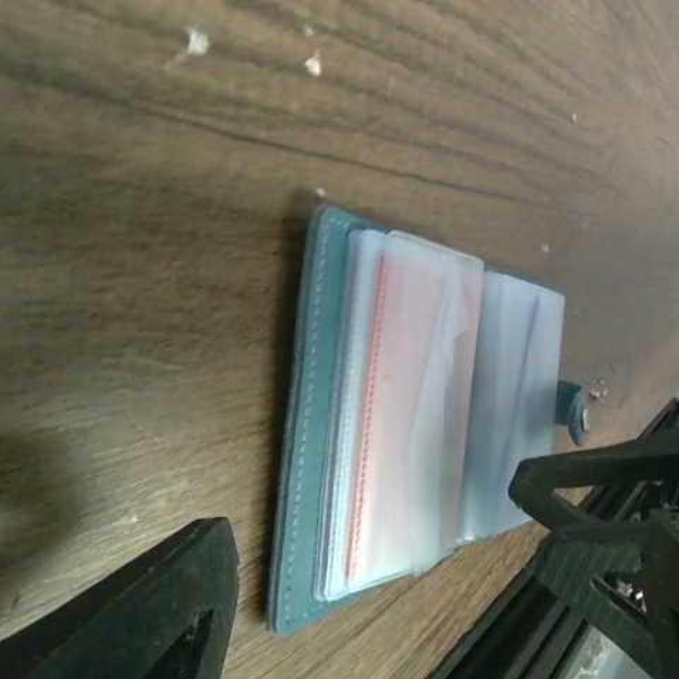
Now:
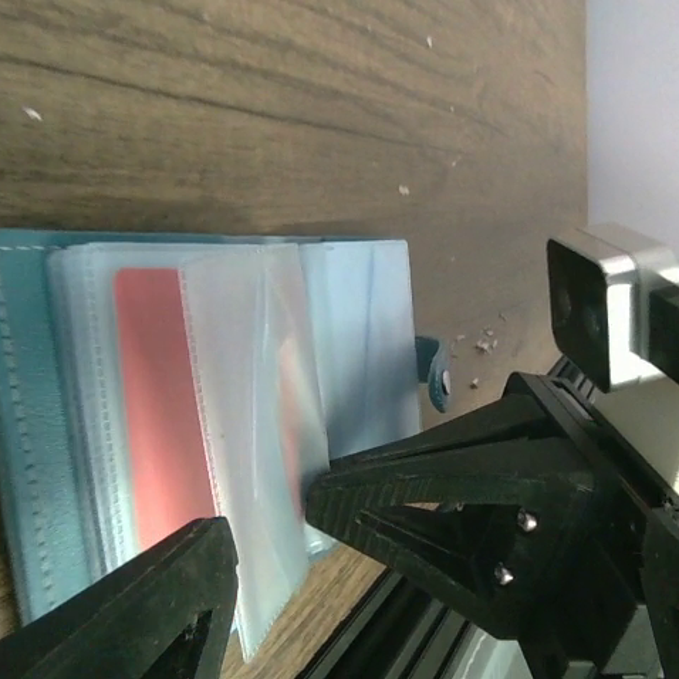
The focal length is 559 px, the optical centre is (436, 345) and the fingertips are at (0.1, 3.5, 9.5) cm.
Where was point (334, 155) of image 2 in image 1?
[498, 219]
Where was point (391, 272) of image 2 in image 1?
[549, 315]
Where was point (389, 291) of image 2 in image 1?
[546, 332]
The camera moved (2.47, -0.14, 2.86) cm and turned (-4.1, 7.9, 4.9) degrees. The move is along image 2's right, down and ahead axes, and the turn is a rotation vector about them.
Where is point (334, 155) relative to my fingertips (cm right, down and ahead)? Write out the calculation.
Same point in image 1: (498, 219)
Lens distortion: small
Corrected for the turn = (498, 219) rotated by (4.1, -7.9, -4.9) degrees = (408, 175)
Parallax in x = 408 - 334 = 74 px
Pixels from centre = 408 - 436 = -28 px
Depth = (focal length * move right - pixels from centre * move ahead) / parallax = (559 * 2.47 - (-28) * 2.86) / 74 = (1380.73 - (-80.08)) / 74 = 1460.81 / 74 = 19.7 cm
Right of the camera = (x - centre x) * depth / focal length = (334 - 436) * 19.7 / 559 = -3.6 cm
Down from the camera = (y - centre y) * depth / focal length = (155 - 345) * 19.7 / 559 = -6.7 cm
Offset = (right, down, depth) - fingertips = (-3.6, -6.7, 19.7) - (0.1, 3.5, 9.5) = (-3.7, -10.2, 10.2) cm
Is that point where the fingertips would close? no
